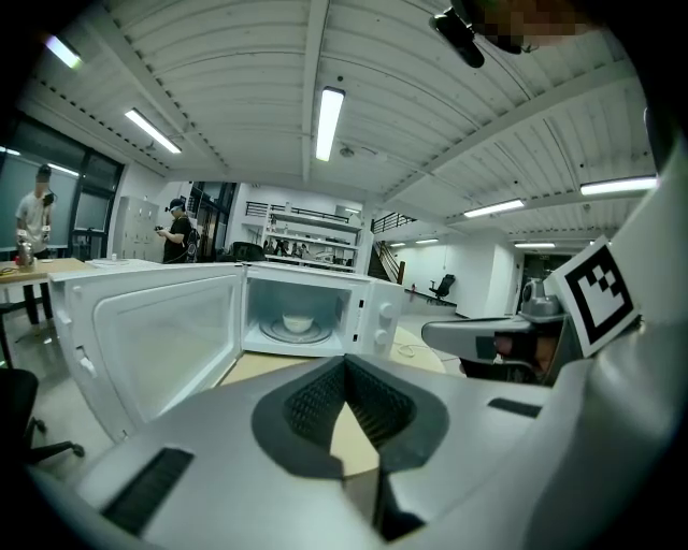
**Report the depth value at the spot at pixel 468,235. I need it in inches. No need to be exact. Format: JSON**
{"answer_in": 168}

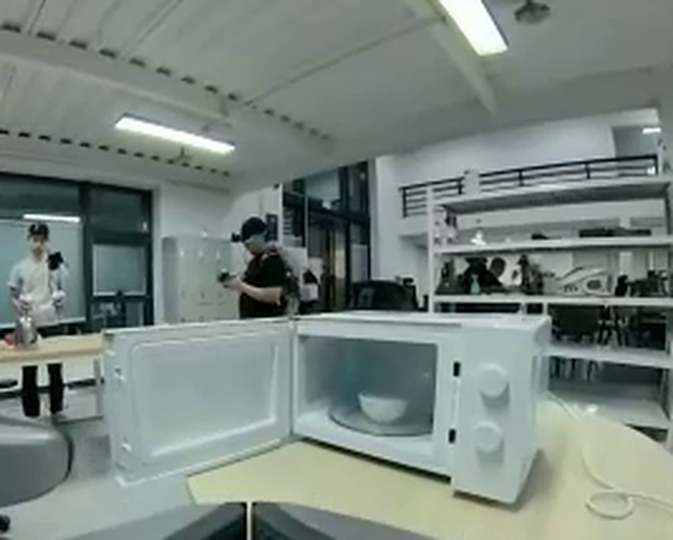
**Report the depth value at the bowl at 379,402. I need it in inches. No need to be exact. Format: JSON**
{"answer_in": 28}

